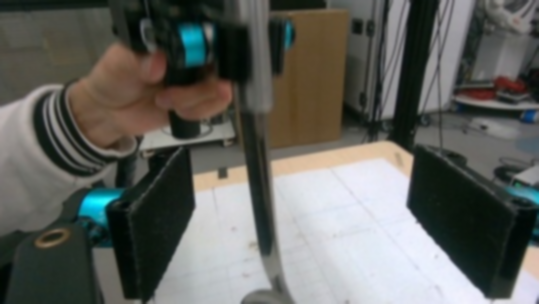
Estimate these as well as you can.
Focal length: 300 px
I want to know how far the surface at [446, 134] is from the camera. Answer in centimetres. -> 220.7cm
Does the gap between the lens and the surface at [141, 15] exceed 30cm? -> no
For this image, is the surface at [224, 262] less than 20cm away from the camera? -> no
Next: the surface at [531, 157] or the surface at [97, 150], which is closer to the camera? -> the surface at [97, 150]
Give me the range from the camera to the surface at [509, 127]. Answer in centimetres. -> 222.2cm
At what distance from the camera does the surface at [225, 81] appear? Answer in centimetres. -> 12.0cm
